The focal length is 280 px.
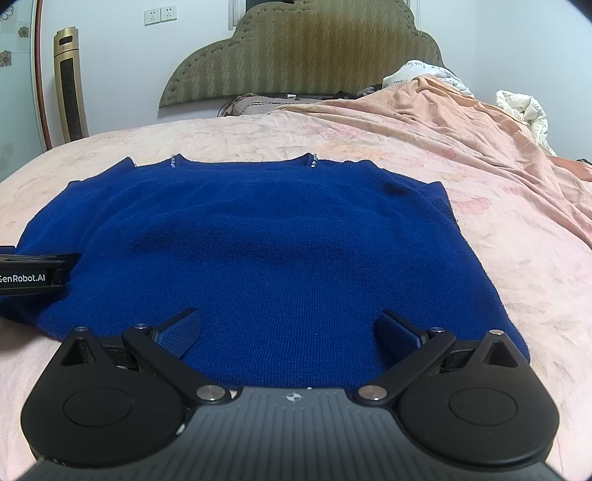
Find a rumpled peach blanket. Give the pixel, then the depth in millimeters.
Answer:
[462,140], 430 millimeters

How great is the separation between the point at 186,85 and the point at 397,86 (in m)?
1.036

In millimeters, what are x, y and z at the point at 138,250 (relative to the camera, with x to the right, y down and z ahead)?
(-113, 2, 182)

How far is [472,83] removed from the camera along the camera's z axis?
1.569 metres

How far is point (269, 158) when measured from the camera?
0.362m

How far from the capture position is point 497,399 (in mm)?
44

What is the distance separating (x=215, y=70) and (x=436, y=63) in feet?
4.849

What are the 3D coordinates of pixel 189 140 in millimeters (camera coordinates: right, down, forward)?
(-185, -193, 446)

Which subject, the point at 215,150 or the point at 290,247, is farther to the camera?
the point at 215,150

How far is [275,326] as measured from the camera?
14.1 cm

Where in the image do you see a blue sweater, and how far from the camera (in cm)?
(266, 252), 18.0 cm

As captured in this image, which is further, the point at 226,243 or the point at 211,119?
the point at 211,119

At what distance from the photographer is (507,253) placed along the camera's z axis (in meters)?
0.194

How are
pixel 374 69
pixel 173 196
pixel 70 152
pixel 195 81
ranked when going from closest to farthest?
pixel 173 196, pixel 70 152, pixel 195 81, pixel 374 69

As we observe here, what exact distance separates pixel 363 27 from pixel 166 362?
177.5 centimetres

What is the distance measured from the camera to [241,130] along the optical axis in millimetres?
501

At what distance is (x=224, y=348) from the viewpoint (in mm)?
128

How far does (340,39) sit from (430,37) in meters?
0.719

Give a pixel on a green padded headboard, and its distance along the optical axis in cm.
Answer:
(303, 55), 122.3 cm

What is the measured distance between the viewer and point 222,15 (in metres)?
1.001
